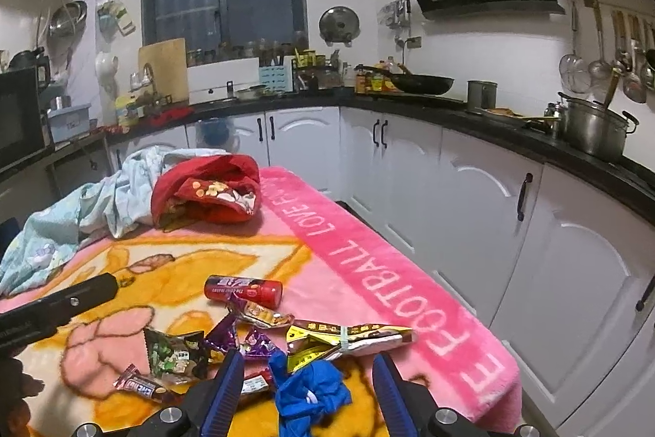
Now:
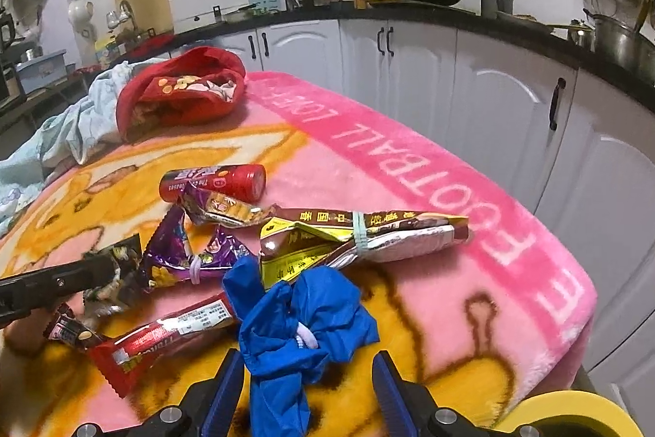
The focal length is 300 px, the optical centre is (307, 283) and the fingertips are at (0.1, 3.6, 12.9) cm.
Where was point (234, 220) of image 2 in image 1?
[263, 322]
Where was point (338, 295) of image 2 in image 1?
[330, 376]
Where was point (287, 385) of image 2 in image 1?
[303, 422]
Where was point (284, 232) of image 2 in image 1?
[301, 339]
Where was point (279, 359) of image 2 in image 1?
[298, 408]
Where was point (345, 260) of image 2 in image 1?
[334, 356]
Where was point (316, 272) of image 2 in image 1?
[318, 362]
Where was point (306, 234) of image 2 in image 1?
[312, 339]
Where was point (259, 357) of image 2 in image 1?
[287, 406]
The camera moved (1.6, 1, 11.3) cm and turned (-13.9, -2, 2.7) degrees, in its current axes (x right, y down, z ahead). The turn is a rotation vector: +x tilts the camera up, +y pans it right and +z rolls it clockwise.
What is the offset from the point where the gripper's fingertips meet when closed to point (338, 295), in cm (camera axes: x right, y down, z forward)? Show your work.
Match in image 1: (330, 376)
Lens distortion: small
Corrected for the turn = (330, 376) rotated by (13.9, 2, -2.7) degrees = (342, 299)
Parallax in x = 342 − 338 = 4 px, too small to triangulate
Depth ≈ 13.6 cm
Right of the camera = (x − centre x) × depth / focal length = (338 − 307) × 13.6 / 300 = 1.4 cm
Down from the camera = (y − centre y) × depth / focal length = (295 − 283) × 13.6 / 300 = 0.5 cm
From the fingertips = (right, down, depth) − fingertips = (1.4, 0.5, 13.6) − (0.1, 3.6, 12.9) = (1.3, -3.1, 0.7) cm
Would closing now pinch that exact spot? no
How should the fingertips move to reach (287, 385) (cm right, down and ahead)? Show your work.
Match in image 1: (303, 422)
Lens distortion: too large to triangulate
Depth ≈ 11.6 cm
Right of the camera ≈ -0.8 cm
Down from the camera ≈ 4.1 cm
From the fingertips = (right, down, depth) − fingertips = (-0.8, 4.1, 11.6) − (0.1, 3.6, 12.9) = (-0.9, 0.5, -1.3) cm
Would closing now pinch that exact spot? yes
